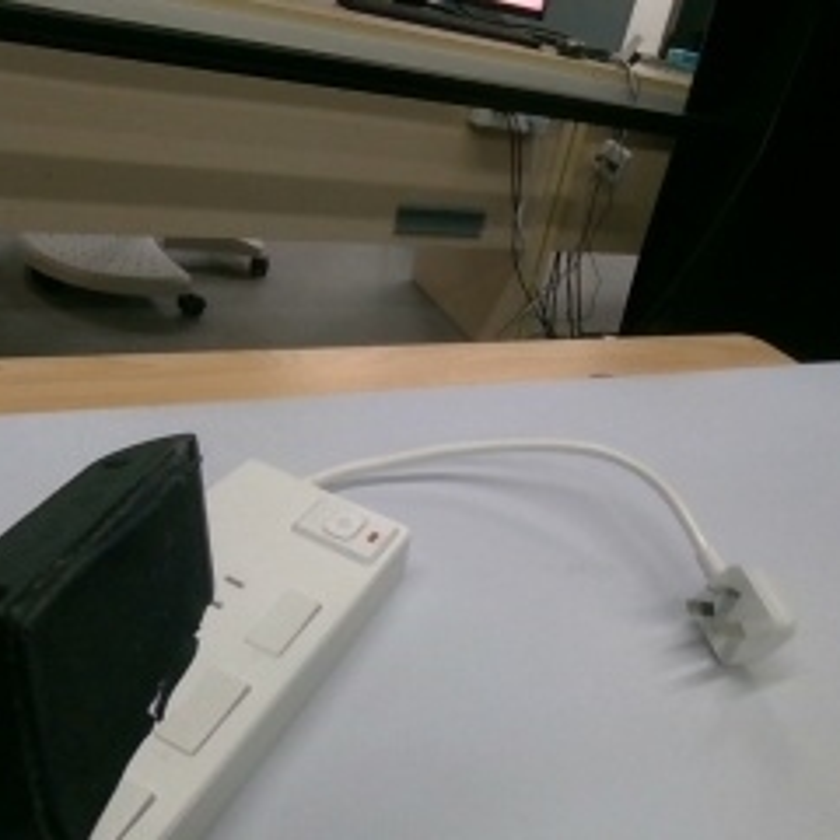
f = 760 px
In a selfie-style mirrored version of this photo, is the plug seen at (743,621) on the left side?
yes
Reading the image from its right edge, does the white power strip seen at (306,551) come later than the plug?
yes
